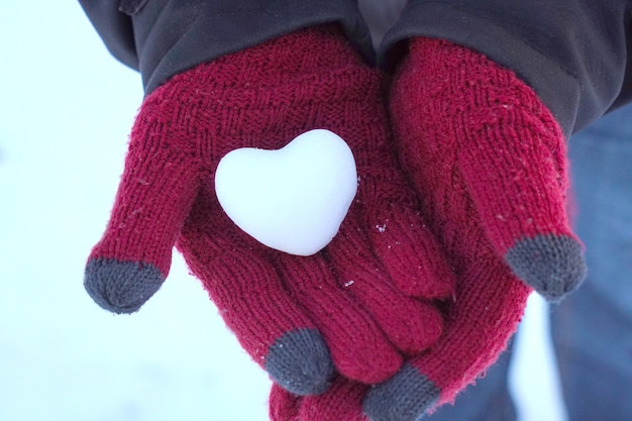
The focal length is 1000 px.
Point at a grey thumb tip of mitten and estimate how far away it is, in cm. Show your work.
Location: (548, 265)
Edges: (506, 253), (586, 274)
Span in the image = √((586 - 506)² + (274 - 253)²) = 83 px
Actual span ≈ 2.5 cm
Distance = focal length · actual span / span in the image = 1000 · 2.5 / 83 = 30.1 cm
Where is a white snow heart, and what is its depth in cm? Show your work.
Location: (290, 191)
Edges: (219, 202), (356, 181)
Span in the image = √((356 - 219)² + (202 - 181)²) = 139 px
Actual span ≈ 4.9 cm
Distance = focal length · actual span / span in the image = 1000 · 4.9 / 139 = 35.3 cm
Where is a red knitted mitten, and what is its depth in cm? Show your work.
Location: (251, 272)
Edges: (167, 84), (400, 365)
Span in the image = √((400 - 167)² + (365 - 84)²) = 365 px
Actual span ≈ 13.0 cm
Distance = focal length · actual span / span in the image = 1000 · 13.0 / 365 = 35.6 cm
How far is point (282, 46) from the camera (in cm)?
37.9
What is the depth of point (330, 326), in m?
0.339
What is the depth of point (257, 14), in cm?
37.9
